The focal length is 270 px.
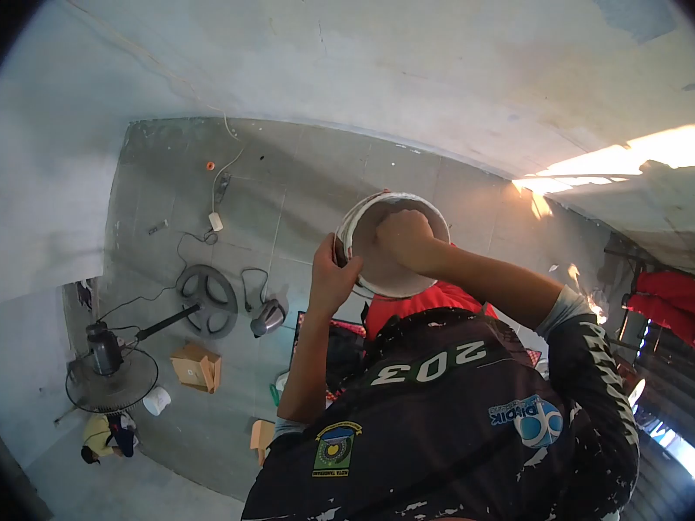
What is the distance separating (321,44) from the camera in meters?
0.590

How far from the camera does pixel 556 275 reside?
4.439 ft

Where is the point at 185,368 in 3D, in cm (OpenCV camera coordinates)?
(-102.1, 66.6, 134.3)

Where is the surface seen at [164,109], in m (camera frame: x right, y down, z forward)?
(-1.185, -0.965, 1.199)

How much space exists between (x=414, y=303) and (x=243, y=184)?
3.975 ft

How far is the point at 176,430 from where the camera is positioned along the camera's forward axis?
160.1 centimetres

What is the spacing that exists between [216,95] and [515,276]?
1.378 m

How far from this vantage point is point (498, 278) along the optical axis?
0.309 metres

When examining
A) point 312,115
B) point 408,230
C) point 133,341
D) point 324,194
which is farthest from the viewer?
point 324,194

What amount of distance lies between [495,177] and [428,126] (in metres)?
0.619

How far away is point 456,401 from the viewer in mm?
199

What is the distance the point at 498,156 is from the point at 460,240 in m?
0.496

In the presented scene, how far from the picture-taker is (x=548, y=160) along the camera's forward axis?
2.970 feet

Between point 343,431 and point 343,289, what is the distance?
0.221m

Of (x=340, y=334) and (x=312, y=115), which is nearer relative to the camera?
(x=312, y=115)

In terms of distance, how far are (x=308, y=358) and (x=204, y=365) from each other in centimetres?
133.2

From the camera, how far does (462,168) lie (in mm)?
1329

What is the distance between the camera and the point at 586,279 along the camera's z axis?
1.336m

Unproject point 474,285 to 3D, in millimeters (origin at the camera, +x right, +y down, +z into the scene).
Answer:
(172, 34, 333)

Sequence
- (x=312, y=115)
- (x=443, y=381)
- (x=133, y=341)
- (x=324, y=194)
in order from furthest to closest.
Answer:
1. (x=324, y=194)
2. (x=312, y=115)
3. (x=133, y=341)
4. (x=443, y=381)

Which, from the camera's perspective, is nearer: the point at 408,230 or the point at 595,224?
the point at 408,230

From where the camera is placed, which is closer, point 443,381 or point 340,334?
point 443,381

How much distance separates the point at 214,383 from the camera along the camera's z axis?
146.0 cm
